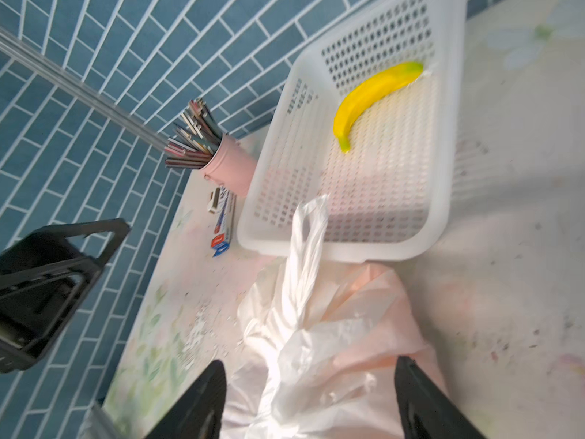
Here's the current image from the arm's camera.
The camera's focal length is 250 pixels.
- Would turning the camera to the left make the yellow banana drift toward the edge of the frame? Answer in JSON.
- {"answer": "yes"}
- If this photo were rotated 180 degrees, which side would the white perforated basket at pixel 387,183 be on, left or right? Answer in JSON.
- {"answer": "left"}
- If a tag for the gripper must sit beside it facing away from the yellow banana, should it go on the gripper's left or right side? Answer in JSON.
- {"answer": "left"}
